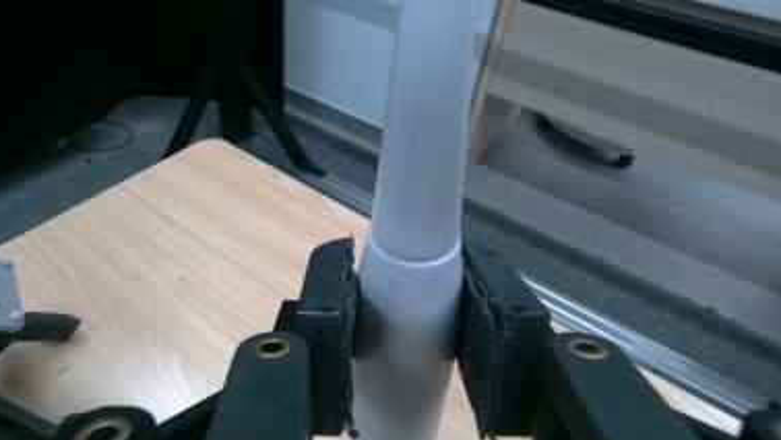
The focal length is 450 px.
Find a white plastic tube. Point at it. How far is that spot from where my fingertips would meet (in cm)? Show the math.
Where the fingertips would meet: at (398, 273), depth ≈ 11.2 cm
White plastic tube: at (410, 263), depth ≈ 8.3 cm
Ahead = object depth − fingertip depth = 8.3 − 11.2 = -2.9 cm
Right of the fingertips ≈ 0.0 cm
Down from the fingertips ≈ -0.4 cm
Total distance = √(ahead² + right² + down²) = √((-2.9)² + 0.0² + (-0.4)²) = 2.9 cm
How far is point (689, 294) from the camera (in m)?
1.253
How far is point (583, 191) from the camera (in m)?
1.542
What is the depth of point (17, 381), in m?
0.345
